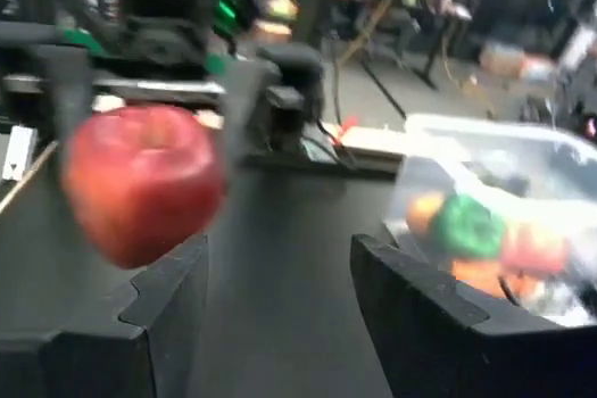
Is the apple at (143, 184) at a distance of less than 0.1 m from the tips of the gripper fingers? yes
